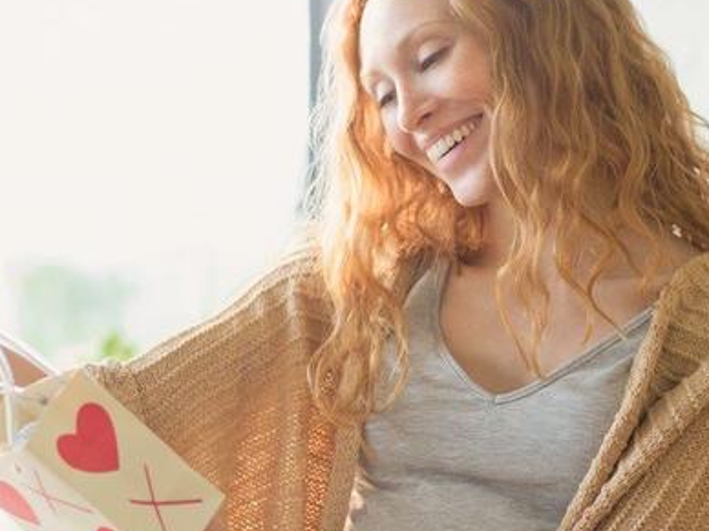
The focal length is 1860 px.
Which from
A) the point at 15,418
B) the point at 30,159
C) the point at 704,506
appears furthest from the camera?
the point at 30,159

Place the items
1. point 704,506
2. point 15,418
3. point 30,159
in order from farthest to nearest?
point 30,159
point 704,506
point 15,418

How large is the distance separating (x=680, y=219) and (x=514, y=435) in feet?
1.05

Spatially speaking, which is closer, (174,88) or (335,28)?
(335,28)

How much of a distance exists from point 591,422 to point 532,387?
69 mm

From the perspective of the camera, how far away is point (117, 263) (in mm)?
3906

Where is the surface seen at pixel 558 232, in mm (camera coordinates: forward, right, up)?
(1874, 203, 32)

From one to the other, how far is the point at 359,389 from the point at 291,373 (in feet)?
0.29

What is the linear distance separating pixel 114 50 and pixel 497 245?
79.3 inches

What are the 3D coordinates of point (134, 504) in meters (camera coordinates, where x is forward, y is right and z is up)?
(1.39, -0.17, -0.18)

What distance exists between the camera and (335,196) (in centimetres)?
205

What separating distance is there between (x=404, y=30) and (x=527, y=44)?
126mm

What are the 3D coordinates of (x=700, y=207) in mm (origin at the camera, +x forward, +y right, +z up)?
(1953, 358, 60)

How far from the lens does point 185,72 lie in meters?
3.97

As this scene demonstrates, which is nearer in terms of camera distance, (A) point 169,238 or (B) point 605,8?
(B) point 605,8

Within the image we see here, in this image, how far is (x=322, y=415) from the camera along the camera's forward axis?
6.23ft

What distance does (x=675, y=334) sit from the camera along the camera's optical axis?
181cm

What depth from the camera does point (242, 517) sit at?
1.92m

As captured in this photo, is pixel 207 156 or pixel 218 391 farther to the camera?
pixel 207 156

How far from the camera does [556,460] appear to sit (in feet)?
5.86

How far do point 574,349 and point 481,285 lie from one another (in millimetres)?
153

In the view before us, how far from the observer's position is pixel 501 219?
1983 millimetres

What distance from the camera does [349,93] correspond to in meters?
2.04
